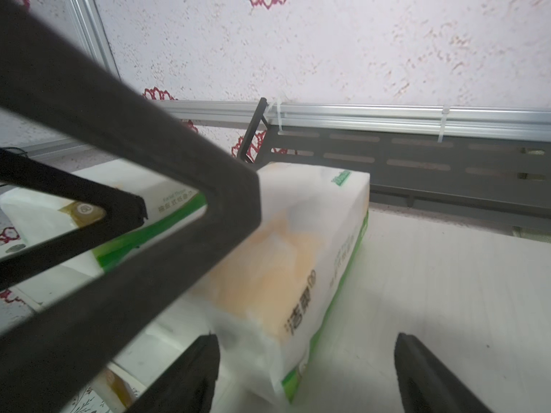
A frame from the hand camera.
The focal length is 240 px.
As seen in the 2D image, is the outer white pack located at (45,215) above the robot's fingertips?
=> yes
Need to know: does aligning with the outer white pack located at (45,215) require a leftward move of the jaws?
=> yes
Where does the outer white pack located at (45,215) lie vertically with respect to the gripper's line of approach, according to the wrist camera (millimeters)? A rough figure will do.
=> up by 16 mm
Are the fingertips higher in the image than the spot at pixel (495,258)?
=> no
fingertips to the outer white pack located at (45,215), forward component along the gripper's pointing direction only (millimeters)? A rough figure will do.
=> 75 mm
